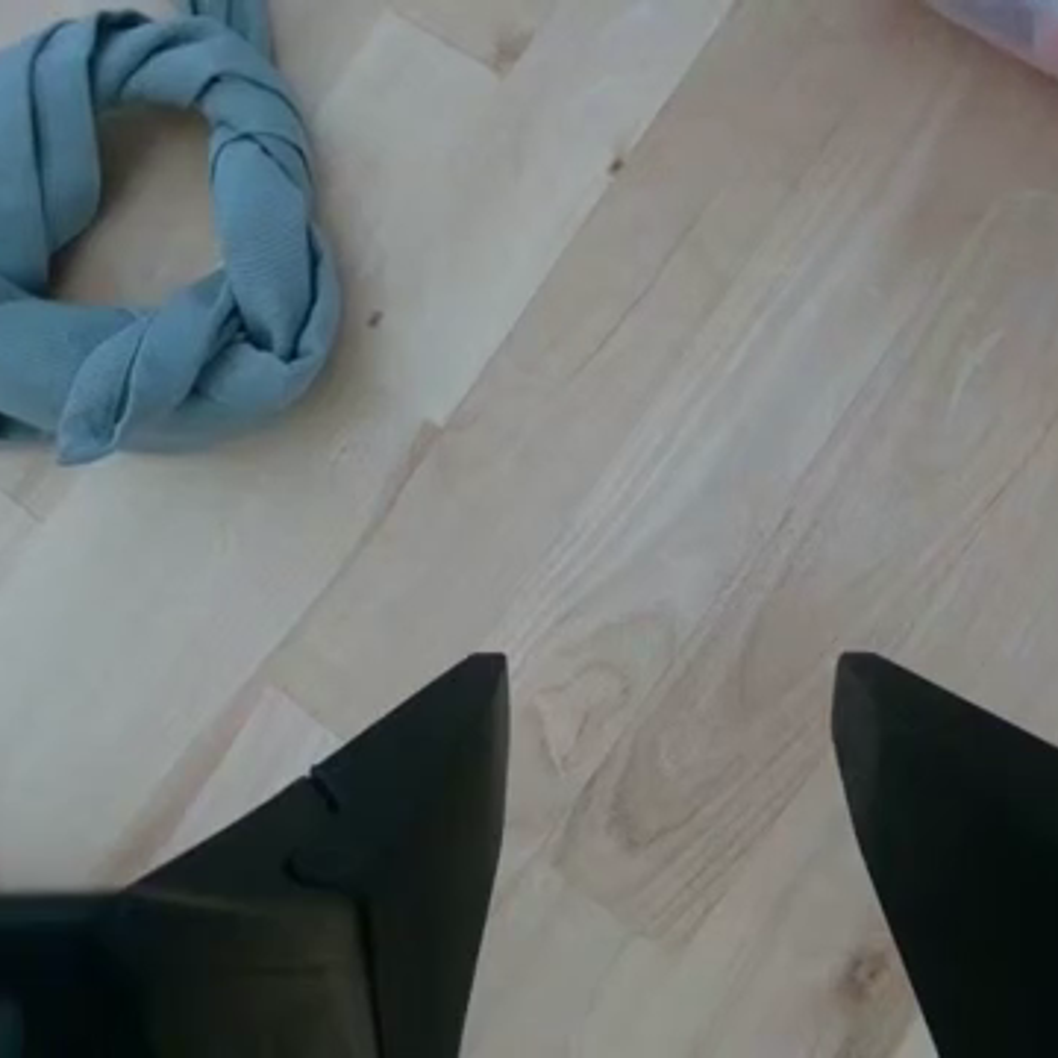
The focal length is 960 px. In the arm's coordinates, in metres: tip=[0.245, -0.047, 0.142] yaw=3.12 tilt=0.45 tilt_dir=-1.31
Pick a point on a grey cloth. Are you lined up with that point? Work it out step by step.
Grey cloth: pixel (86, 265)
Going straight down, the gripper lands at: (706, 654)
Offset right in the picture ~ -0.195 m
Offset up in the picture ~ 0.122 m
Picture right, in the arm's axes = (cos(yaw), sin(yaw)) = (cos(3.12), sin(3.12)) = (-1.000, 0.022)
Picture up, in the arm's axes = (-sin(yaw), cos(yaw)) = (-0.022, -1.000)
Move = offset right * picture right + offset up * picture up = -0.195 * (-1.000, 0.022) + 0.122 * (-0.022, -1.000) = (0.192, -0.126) m
New position = tip + move = (0.245, -0.047) + (0.192, -0.126) = (0.437, -0.173) m
Distance to move = sqrt(0.192**2 + (-0.126)**2) = 0.230 m
Lined up (within 0.02 m)? 0.230 >= 0.02, so no
